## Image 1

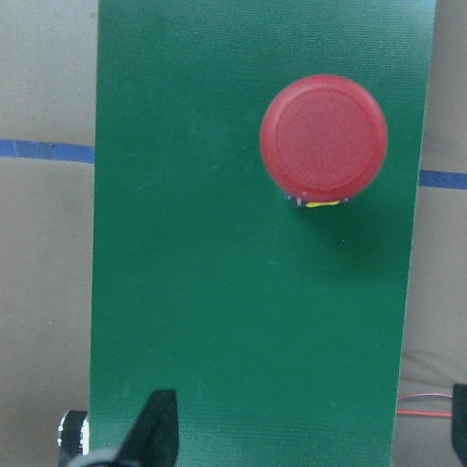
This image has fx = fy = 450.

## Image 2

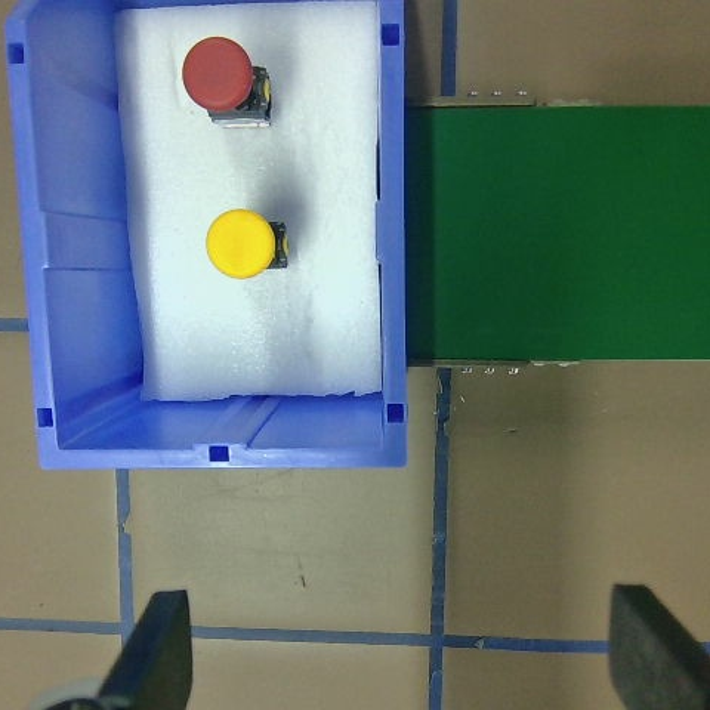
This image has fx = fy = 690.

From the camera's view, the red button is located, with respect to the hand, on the left.
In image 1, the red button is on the right.
